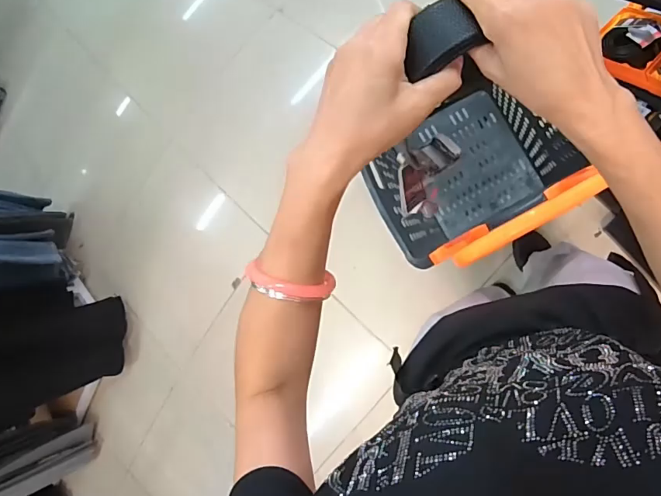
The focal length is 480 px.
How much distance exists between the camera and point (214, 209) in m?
1.573

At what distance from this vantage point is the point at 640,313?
1.295 ft

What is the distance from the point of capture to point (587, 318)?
0.388 m

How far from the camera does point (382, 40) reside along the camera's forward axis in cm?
27.4

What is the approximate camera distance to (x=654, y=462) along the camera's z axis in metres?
0.164

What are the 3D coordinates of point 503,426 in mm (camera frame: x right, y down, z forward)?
(91, 96, 232)

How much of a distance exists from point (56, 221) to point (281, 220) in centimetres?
168.0

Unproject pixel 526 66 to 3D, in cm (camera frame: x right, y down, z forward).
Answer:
(10.7, -11.2, 25.2)

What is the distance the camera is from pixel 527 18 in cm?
23.5

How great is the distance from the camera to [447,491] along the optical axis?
0.204 metres

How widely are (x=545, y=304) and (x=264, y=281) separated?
26.4 centimetres

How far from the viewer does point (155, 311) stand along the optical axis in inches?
64.38

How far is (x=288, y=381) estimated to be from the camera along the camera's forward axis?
1.216ft

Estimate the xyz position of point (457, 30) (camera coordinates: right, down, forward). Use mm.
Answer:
(69, -138, 270)
